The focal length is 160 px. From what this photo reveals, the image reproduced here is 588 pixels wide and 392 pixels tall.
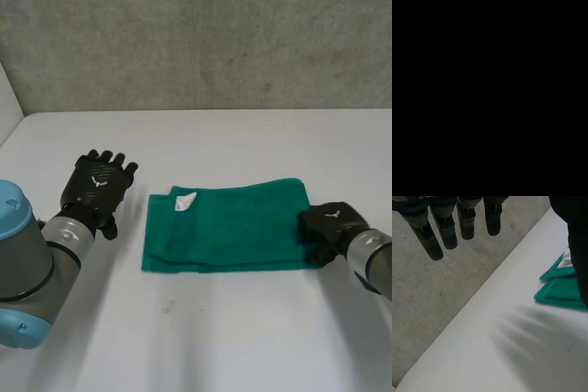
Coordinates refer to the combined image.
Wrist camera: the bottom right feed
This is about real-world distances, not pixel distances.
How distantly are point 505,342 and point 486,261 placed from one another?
414 mm

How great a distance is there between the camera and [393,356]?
58.7 cm

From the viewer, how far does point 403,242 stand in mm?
566

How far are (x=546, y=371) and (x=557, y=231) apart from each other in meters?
0.46

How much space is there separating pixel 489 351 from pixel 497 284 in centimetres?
27.3

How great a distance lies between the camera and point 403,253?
0.57 meters

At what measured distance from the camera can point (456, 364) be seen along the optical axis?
15.94 inches

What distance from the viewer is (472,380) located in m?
0.33

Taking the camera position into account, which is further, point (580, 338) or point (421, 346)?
point (421, 346)

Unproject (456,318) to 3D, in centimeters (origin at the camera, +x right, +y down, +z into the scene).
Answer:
(-12.9, 9.4, 62.6)

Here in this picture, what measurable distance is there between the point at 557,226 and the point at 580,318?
41.5 cm

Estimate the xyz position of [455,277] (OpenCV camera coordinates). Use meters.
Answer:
(-0.136, -0.066, 0.635)

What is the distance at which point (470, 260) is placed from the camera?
2.133 feet

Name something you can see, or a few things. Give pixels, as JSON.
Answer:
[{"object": "label", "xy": [567, 259]}]

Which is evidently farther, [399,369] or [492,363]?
[399,369]

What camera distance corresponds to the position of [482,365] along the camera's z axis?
338mm

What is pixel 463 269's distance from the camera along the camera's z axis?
2.115 ft
